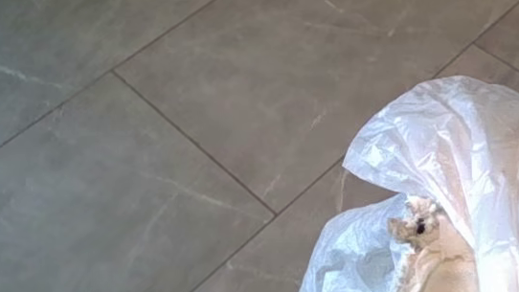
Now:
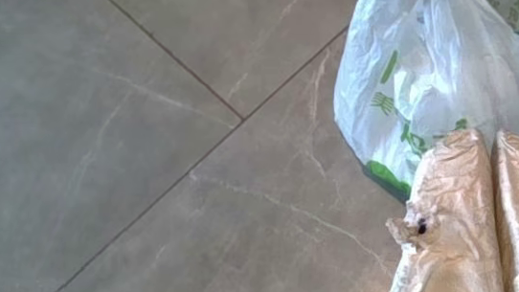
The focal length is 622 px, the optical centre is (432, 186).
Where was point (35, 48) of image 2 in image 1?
[95, 157]
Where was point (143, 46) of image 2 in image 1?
[189, 154]
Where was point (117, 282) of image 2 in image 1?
out of view
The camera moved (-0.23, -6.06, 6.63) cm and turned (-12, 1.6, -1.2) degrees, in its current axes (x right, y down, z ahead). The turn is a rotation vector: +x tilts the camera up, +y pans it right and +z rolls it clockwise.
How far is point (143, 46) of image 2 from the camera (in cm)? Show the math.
In image 1: (189, 154)
Lens distortion: small
Without the rotation = (189, 154) rotated by (12, -1.6, 1.2) degrees = (162, 13)
Disparity in y = 13 - 46 = -33 px
Pixels from centre = 13 - 186 = -173 px
Depth = (focal length * move down - pixels from centre * move ahead) / disparity = (622 * (-6.06) - (-173) * 6.63) / (-33) = (-3769.32 - (-1146.99)) / (-33) = -2622.33 / (-33) = 79.5 cm
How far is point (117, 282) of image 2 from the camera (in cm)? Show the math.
In image 1: out of view, so can't triangulate
Estimated depth ≈ 69.9 cm
